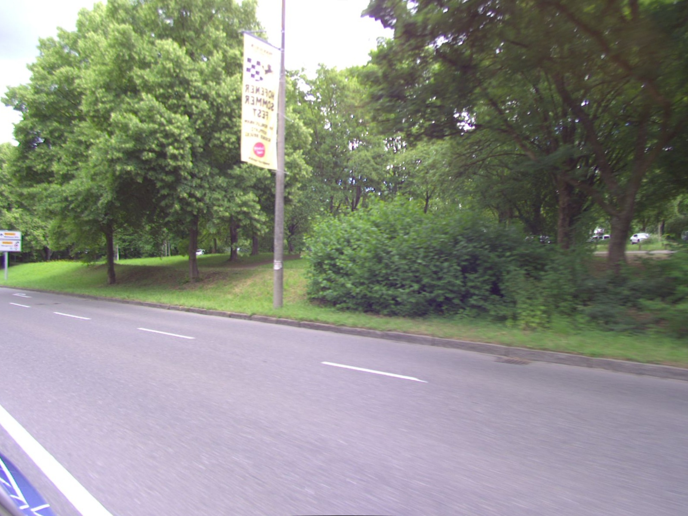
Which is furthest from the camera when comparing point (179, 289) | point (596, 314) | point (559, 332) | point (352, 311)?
point (179, 289)

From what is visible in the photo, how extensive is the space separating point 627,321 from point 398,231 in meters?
6.38

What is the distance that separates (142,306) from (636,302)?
52.1 ft

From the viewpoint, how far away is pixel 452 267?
400 inches

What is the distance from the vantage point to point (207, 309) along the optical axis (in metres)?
13.9

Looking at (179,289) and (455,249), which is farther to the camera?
(179,289)

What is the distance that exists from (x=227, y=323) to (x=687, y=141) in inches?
610

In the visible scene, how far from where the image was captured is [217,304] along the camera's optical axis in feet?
49.8

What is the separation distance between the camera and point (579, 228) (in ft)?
51.5

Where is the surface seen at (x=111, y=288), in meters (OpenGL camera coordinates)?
(-12.96, -1.65, -23.99)

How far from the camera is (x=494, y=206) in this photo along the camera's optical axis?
2779 cm

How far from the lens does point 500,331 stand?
8.74 metres

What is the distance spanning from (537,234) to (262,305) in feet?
29.2

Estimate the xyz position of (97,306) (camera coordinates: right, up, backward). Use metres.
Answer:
(-9.44, -1.81, -16.49)

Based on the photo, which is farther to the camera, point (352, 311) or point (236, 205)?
point (236, 205)

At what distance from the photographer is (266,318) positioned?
1179cm

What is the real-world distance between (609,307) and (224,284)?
15819 millimetres

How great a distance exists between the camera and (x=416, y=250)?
11.4 meters

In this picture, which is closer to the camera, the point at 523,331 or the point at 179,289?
the point at 523,331

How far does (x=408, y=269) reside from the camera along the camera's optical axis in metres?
10.5

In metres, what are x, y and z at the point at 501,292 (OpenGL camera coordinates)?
(4.03, -0.87, -10.98)

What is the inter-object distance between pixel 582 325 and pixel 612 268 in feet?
7.47

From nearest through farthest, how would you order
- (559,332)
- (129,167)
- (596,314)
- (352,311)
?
(559,332)
(596,314)
(352,311)
(129,167)
